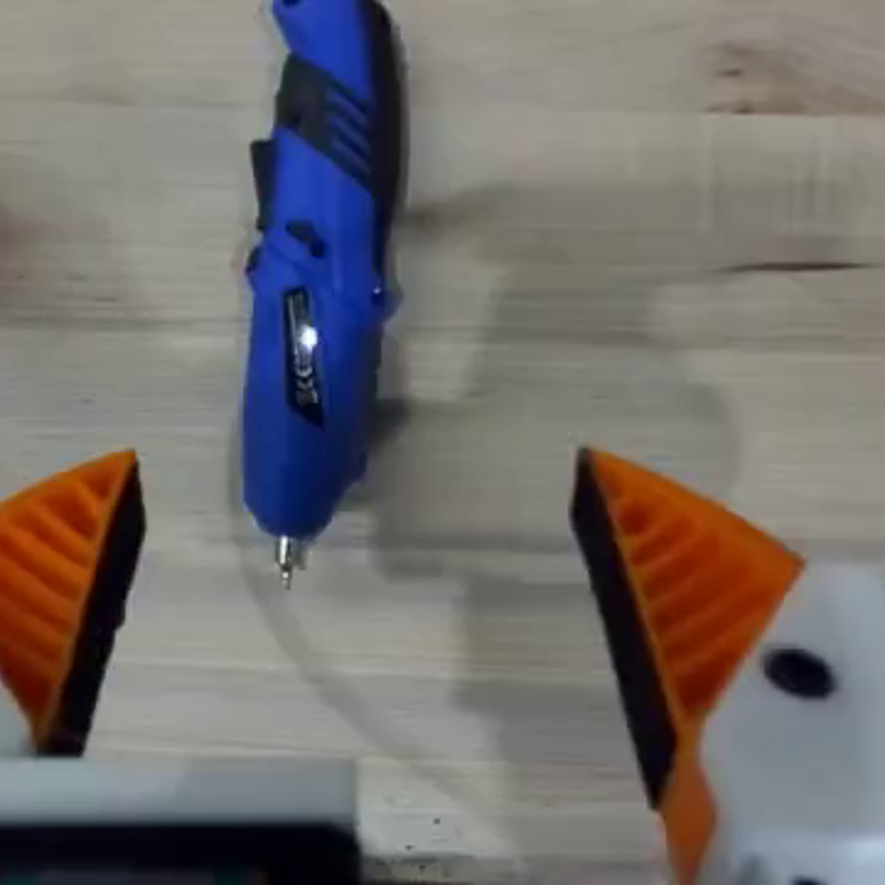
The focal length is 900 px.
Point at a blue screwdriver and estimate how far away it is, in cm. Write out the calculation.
Position in the image: (320, 274)
Edges: (248, 286), (391, 292)
Span in pixels = √((391 − 248)² + (292 − 286)²) = 143 px
True span ≈ 5.3 cm
Distance from the camera = focal length × true span ÷ span in pixels = 900 × 5.3 ÷ 143 = 33.4 cm
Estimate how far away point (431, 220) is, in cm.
36.2
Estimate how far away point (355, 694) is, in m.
0.394
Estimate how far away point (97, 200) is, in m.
0.367
